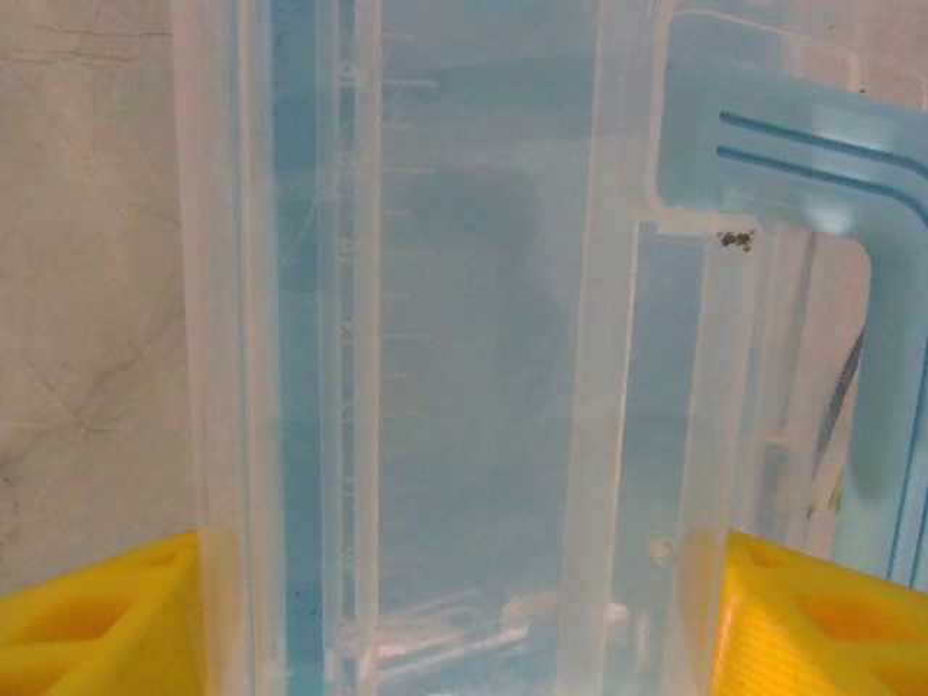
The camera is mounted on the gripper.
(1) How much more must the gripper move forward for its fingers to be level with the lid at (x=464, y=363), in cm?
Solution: That'd be 12.3 centimeters.
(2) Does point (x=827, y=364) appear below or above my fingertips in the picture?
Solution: Point (x=827, y=364) appears above the fingertips in the picture.
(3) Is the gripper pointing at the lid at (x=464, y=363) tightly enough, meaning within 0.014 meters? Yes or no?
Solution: No.
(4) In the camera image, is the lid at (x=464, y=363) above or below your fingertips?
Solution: The lid at (x=464, y=363) appears above the fingertips in the camera image.
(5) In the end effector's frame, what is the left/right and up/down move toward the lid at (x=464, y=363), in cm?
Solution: The gripper should go 0.3 centimeters to the right and 2.7 centimeters down.
